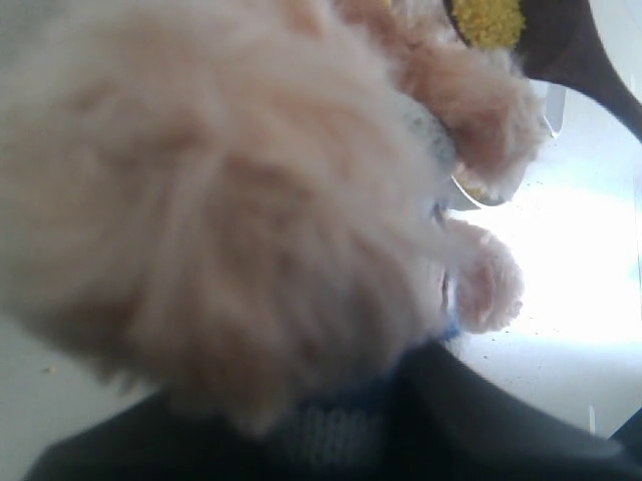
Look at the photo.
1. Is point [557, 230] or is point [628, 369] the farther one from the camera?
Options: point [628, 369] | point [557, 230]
point [628, 369]
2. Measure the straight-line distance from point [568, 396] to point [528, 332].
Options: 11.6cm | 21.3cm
11.6cm
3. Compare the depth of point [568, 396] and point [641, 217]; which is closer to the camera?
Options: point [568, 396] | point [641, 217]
point [568, 396]
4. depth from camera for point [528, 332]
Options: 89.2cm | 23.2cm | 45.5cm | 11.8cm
45.5cm
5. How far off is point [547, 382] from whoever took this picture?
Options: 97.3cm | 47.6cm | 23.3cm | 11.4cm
47.6cm
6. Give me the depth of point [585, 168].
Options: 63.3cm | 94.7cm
63.3cm
